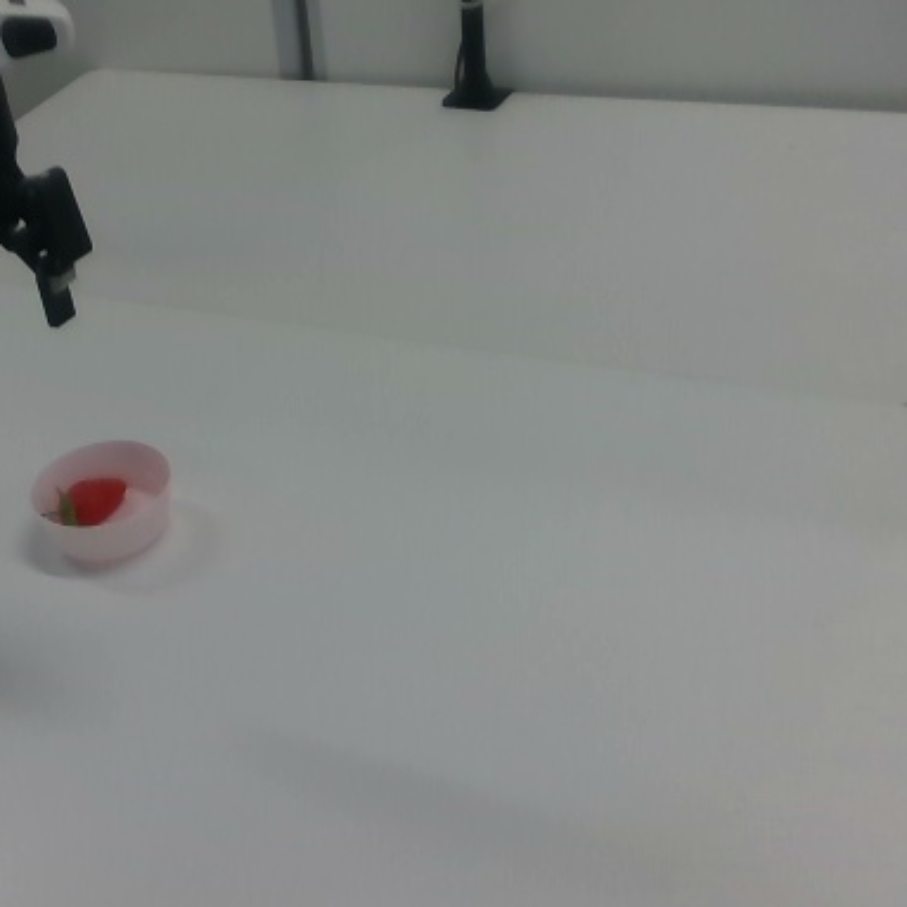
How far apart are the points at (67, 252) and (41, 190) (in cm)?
4.3
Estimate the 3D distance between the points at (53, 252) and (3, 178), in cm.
5.5
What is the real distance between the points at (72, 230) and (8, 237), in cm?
4.0
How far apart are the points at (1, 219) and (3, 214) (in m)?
0.004
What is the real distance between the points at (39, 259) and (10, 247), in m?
0.020
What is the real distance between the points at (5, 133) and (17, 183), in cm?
3.2
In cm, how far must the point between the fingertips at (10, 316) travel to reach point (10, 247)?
7.2
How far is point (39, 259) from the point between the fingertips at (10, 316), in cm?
7.3
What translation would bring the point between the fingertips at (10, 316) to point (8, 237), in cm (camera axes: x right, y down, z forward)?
1.0, -4.6, -6.2
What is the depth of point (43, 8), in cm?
86.9
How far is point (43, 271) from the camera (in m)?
0.916
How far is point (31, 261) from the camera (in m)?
0.917
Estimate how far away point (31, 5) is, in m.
0.871
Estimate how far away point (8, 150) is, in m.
0.901
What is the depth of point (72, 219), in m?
0.907
